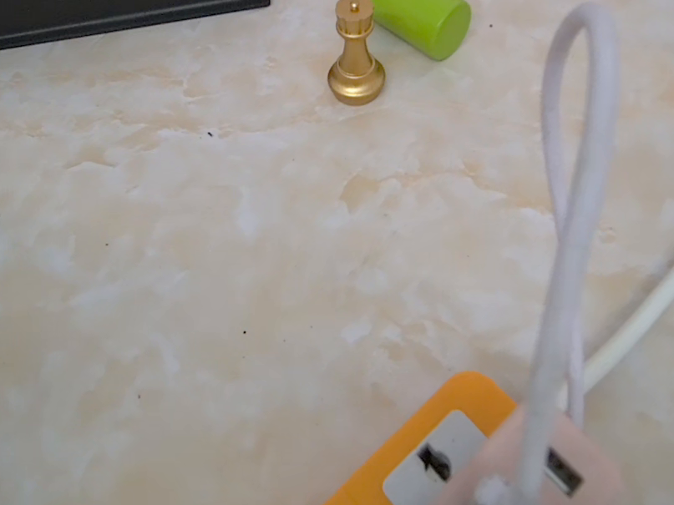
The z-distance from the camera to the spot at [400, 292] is 23 centimeters.
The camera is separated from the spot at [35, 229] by 26 centimeters.
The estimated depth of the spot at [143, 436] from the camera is 21 centimeters.
